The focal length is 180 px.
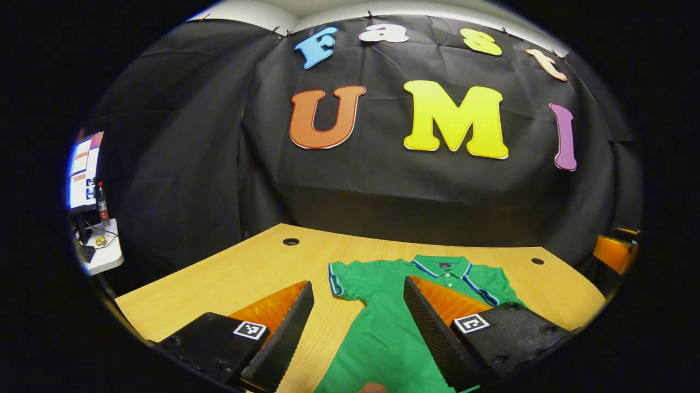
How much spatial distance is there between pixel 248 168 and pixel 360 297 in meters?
0.69

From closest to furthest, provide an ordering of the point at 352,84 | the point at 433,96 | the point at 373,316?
the point at 373,316
the point at 433,96
the point at 352,84

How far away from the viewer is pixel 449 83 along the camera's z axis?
42.2 cm

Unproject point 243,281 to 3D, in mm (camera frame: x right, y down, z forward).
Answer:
(-227, 203, 287)

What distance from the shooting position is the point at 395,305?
26.5 cm

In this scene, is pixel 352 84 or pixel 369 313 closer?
pixel 369 313

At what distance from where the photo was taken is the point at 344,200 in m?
0.59

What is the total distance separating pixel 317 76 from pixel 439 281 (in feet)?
3.02

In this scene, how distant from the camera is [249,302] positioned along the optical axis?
0.768 ft

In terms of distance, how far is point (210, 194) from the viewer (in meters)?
0.56

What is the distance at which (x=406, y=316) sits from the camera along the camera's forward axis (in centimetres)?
23.1

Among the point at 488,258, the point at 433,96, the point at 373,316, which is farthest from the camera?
the point at 433,96

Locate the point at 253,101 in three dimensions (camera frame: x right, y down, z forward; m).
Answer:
(-0.441, -0.511, 0.601)

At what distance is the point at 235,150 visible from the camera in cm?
63.9

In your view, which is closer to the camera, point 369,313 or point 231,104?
point 369,313

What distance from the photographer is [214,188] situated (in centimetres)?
57.3

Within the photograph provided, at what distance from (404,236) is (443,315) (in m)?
0.51

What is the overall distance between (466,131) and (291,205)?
693 millimetres

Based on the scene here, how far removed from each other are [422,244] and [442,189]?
219mm

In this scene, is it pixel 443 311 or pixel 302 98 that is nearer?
pixel 443 311

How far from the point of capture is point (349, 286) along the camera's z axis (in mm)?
309

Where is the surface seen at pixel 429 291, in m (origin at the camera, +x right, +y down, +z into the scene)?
(0.057, 0.076, 0.100)

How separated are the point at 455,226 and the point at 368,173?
1.154 feet
